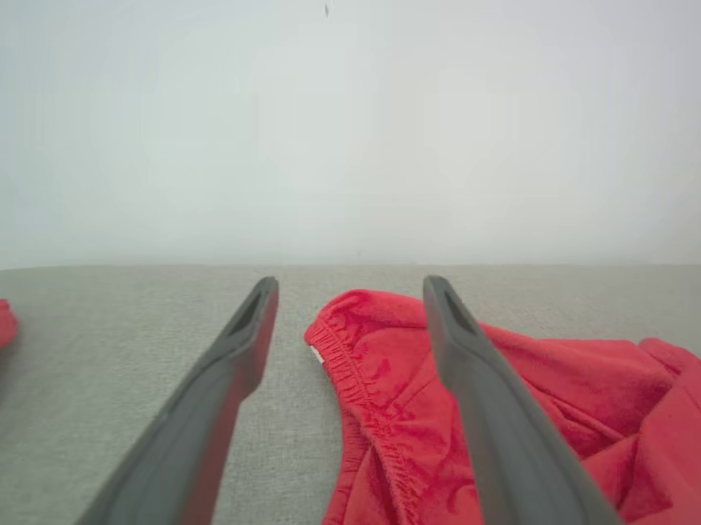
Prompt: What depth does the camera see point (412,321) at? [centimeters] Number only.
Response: 26

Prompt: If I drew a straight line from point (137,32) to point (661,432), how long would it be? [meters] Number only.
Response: 0.59

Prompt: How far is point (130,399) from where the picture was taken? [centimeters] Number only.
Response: 23

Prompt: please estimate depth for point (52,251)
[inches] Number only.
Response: 20

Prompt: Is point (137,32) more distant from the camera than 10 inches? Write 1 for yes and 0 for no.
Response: 1

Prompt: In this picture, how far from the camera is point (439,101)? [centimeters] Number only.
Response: 47

